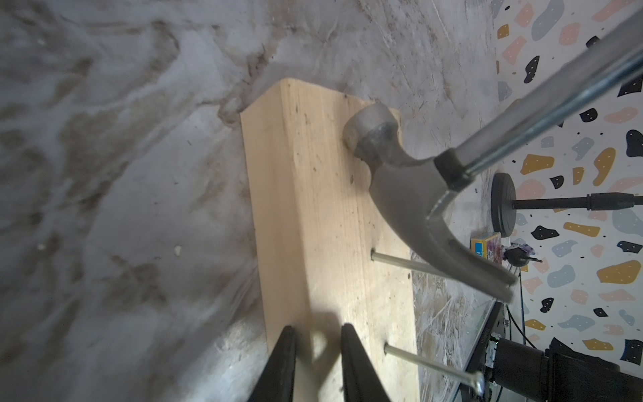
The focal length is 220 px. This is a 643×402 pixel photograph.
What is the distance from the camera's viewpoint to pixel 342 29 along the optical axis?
0.515ft

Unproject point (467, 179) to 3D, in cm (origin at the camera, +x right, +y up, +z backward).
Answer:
(4.7, 0.9, -7.1)

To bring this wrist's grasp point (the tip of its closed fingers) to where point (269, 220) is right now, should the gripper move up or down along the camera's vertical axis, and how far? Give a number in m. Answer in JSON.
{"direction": "up", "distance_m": 0.045}

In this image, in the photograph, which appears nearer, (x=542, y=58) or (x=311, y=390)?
(x=311, y=390)

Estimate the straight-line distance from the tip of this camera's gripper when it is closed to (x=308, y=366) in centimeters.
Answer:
1.1

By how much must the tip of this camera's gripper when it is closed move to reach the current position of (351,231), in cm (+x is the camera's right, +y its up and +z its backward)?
(1.5, 4.1, -0.6)

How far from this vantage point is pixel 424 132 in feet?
0.78

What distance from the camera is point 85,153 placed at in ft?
0.25

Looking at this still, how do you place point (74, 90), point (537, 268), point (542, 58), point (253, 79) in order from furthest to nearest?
point (537, 268) → point (542, 58) → point (253, 79) → point (74, 90)

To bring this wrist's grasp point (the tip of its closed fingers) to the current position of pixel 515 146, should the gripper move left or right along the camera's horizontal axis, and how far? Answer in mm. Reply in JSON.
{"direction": "right", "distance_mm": 56}

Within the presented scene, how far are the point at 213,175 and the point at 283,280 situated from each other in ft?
0.18

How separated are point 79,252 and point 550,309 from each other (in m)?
0.82

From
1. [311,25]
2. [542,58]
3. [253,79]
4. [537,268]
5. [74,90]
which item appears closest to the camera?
[74,90]

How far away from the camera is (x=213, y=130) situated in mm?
102

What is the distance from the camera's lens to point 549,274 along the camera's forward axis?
1.738 feet

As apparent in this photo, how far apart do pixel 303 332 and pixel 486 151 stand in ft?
0.28

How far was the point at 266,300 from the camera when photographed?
112 millimetres

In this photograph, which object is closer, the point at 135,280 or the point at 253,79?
the point at 135,280

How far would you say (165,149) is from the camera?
9.0 cm

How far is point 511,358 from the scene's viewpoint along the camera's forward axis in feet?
1.05

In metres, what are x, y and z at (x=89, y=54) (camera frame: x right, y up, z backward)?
(-0.077, 0.049, -0.076)

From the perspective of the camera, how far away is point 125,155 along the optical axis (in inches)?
3.23

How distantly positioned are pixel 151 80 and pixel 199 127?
0.85 inches

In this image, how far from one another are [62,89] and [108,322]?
7.3 centimetres

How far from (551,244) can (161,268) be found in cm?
73.3

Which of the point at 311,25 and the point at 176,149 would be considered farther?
the point at 311,25

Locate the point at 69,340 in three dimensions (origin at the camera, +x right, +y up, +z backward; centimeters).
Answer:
(-8.0, -4.0, -7.3)
